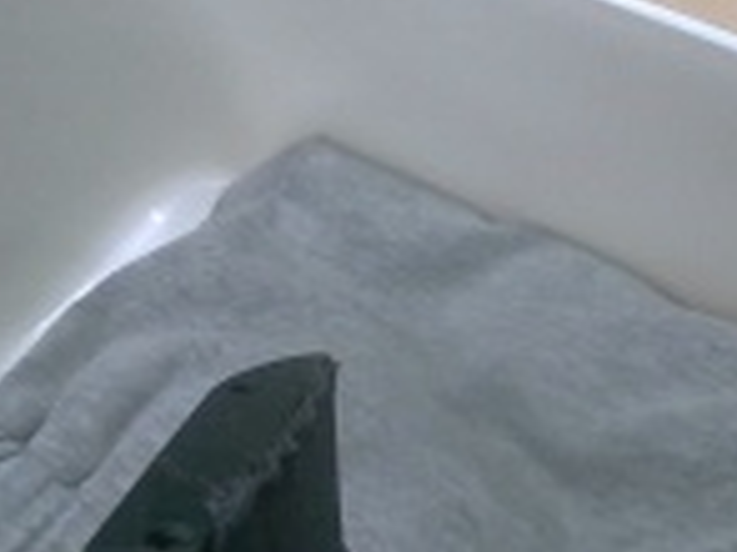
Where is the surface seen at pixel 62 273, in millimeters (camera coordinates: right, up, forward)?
(-75, 0, 287)

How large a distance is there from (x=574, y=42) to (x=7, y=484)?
129mm

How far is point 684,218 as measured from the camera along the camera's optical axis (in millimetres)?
207

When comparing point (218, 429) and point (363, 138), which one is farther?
point (363, 138)

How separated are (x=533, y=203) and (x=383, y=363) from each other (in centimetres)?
4.9

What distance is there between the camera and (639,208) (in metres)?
0.21

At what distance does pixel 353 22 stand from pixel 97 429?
97 mm

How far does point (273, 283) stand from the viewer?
9.60 inches

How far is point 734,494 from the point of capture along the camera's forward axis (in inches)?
6.86

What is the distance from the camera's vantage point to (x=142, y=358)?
0.22m

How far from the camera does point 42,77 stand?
0.26 m

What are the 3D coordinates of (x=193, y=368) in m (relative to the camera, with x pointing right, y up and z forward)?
(-0.033, -0.018, 0.217)

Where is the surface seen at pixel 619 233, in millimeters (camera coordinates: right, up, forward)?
(52, 9, 222)

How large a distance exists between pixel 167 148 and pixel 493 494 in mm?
140

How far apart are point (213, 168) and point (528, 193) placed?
0.324 ft

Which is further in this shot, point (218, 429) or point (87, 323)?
point (87, 323)

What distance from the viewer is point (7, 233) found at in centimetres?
27.1

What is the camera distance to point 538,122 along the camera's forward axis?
8.56 inches

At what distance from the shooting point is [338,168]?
25.9cm
